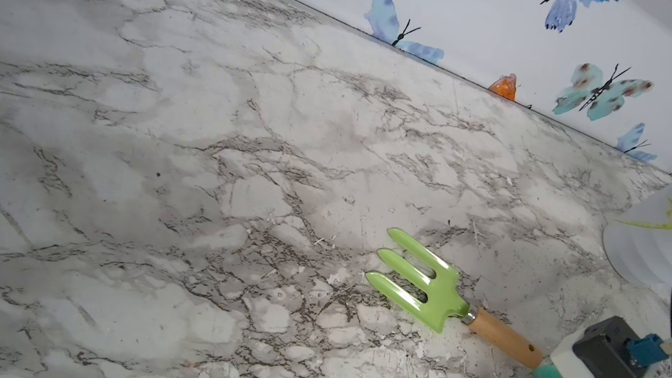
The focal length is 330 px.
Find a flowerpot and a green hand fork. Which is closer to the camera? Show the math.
Flowerpot: pixel (643, 251), depth ≈ 43.7 cm
Green hand fork: pixel (444, 304), depth ≈ 32.4 cm
Compare the depths: 32.4 < 43.7
Answer: green hand fork
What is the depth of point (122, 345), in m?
0.22
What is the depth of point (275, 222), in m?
0.29
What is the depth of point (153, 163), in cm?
26.4
